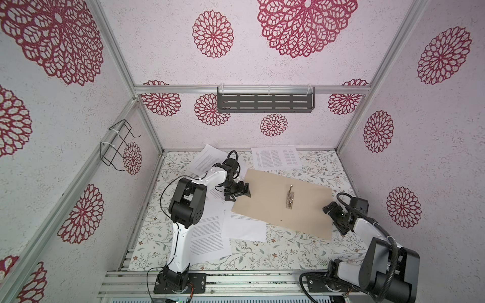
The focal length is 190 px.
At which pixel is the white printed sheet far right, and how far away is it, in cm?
(282, 158), 119.5 cm
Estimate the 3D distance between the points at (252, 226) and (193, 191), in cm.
42.2
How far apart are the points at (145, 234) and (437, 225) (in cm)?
116.4
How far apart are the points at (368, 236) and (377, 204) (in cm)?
50.0
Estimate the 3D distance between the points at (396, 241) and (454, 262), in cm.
21.7
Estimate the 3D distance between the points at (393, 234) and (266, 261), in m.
0.584
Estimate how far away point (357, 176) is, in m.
1.105
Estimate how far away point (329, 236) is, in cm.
87.9
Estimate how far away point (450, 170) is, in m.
0.617
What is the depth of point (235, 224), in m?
0.916
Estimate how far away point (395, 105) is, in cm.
82.6
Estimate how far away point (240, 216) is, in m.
0.935
